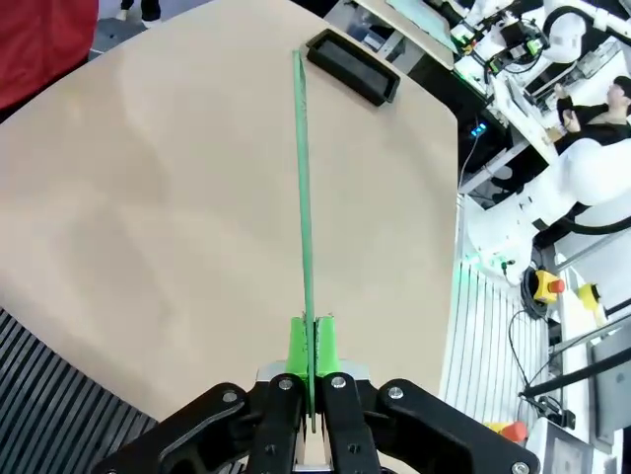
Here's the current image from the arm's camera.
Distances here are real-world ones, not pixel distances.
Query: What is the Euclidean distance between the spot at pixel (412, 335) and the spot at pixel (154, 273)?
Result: They're about 29.4 cm apart.
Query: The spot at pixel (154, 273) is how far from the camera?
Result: Looks like 29.5 cm.
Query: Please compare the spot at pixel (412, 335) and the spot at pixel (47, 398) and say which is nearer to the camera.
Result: The spot at pixel (47, 398) is in front.
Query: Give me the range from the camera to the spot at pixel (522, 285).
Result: The spot at pixel (522, 285) sits about 84.1 cm away.
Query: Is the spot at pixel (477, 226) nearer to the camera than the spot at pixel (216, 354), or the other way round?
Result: The spot at pixel (216, 354).
